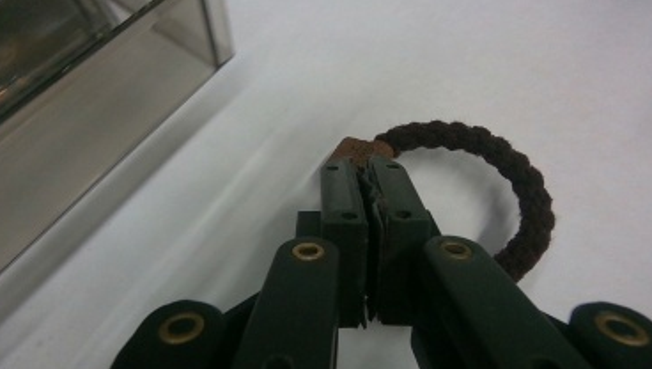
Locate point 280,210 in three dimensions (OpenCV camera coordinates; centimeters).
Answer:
(-1.4, 0.8, 12.3)

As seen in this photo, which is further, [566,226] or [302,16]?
[302,16]

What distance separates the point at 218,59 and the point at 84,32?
7.1 centimetres

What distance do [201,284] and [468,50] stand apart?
5.20 inches

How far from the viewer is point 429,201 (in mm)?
125

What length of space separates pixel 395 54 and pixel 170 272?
114 millimetres

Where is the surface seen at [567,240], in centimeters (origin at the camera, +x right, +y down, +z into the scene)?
(7.6, 1.8, 12.1)

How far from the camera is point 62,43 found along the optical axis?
0.440ft

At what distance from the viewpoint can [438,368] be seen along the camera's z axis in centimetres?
6.7

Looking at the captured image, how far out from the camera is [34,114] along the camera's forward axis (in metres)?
0.065

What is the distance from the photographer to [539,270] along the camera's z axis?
11.7 cm

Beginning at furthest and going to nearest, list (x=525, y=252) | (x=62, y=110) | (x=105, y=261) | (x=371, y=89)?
(x=371, y=89)
(x=105, y=261)
(x=525, y=252)
(x=62, y=110)

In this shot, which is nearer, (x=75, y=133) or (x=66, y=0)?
(x=75, y=133)

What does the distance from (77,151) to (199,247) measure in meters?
0.048

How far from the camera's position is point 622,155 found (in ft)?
0.442

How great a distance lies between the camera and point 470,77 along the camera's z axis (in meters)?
0.148

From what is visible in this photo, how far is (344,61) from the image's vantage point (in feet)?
0.492
